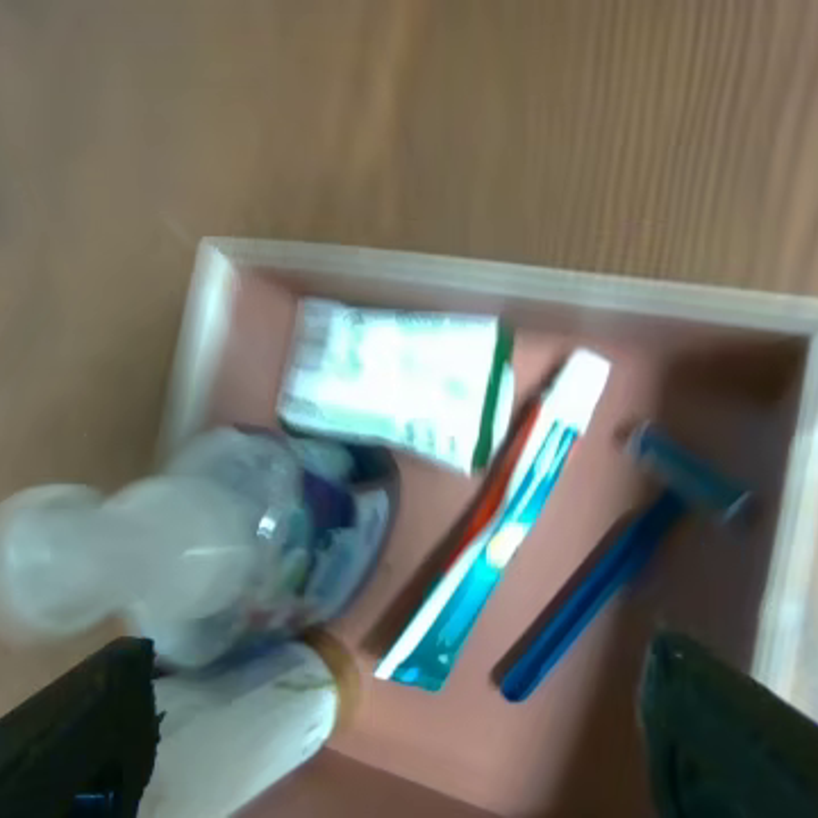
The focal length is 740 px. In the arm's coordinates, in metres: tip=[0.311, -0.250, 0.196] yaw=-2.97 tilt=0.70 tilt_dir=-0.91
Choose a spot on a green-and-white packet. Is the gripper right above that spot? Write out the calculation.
Green-and-white packet: at (396, 380)
Where the gripper would land: (577, 571)
Error right in the picture ≈ -0.064 m
Error up in the picture ≈ 0.074 m
Picture right, in the arm's axes = (cos(yaw), sin(yaw)) = (cos(-2.97), sin(-2.97)) = (-0.985, -0.171)
Picture up, in the arm's axes = (-sin(yaw), cos(yaw)) = (0.171, -0.985)
Move = error right * picture right + error up * picture up = -0.064 * (-0.985, -0.171) + 0.074 * (0.171, -0.985) = (0.076, -0.062) m
Target = tip + move = (0.311, -0.250) + (0.076, -0.062) = (0.387, -0.312) m
Distance to move = sqrt(0.076^2 + (-0.062)^2) = 0.098 m
Lined up (within 0.02 m)? 0.098 >= 0.02, so no
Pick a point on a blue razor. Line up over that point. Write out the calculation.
Blue razor: at (616, 578)
Where the gripper would land: (577, 571)
Error right in the picture ≈ 0.015 m
Error up in the picture ≈ -0.002 m
Picture right, in the arm's axes = (cos(yaw), sin(yaw)) = (cos(-2.97), sin(-2.97)) = (-0.985, -0.171)
Picture up, in the arm's axes = (-sin(yaw), cos(yaw)) = (0.171, -0.985)
Move = error right * picture right + error up * picture up = 0.015 * (-0.985, -0.171) + (-0.002) * (0.171, -0.985) = (-0.015, -0.001) m
Target = tip + move = (0.311, -0.250) + (-0.015, -0.001) = (0.296, -0.251) m
Distance to move = sqrt((-0.015)^2 + (-0.001)^2) = 0.015 m
Lined up before moving (within 0.02 m)? 0.015 < 0.02, so yes
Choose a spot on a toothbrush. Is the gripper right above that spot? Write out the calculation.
Toothbrush: at (496, 553)
Where the gripper would land: (577, 571)
Error right in the picture ≈ -0.029 m
Error up in the picture ≈ 0.007 m
Picture right, in the arm's axes = (cos(yaw), sin(yaw)) = (cos(-2.97), sin(-2.97)) = (-0.985, -0.171)
Picture up, in the arm's axes = (-sin(yaw), cos(yaw)) = (0.171, -0.985)
Move = error right * picture right + error up * picture up = -0.029 * (-0.985, -0.171) + 0.007 * (0.171, -0.985) = (0.030, -0.002) m
Target = tip + move = (0.311, -0.250) + (0.030, -0.002) = (0.341, -0.252) m
Distance to move = sqrt(0.030^2 + (-0.002)^2) = 0.030 m
Lined up (within 0.02 m)? 0.030 >= 0.02, so no
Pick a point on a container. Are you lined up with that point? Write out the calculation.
Container: at (814, 491)
Where the gripper would land: (577, 571)
Error right in the picture ≈ 0.070 m
Error up in the picture ≈ 0.027 m
Picture right, in the arm's axes = (cos(yaw), sin(yaw)) = (cos(-2.97), sin(-2.97)) = (-0.985, -0.171)
Picture up, in the arm's axes = (-sin(yaw), cos(yaw)) = (0.171, -0.985)
Move = error right * picture right + error up * picture up = 0.070 * (-0.985, -0.171) + 0.027 * (0.171, -0.985) = (-0.064, -0.039) m
Target = tip + move = (0.311, -0.250) + (-0.064, -0.039) = (0.247, -0.289) m
Distance to move = sqrt((-0.064)^2 + (-0.039)^2) = 0.075 m
Lined up (within 0.02 m)? 0.075 >= 0.02, so no
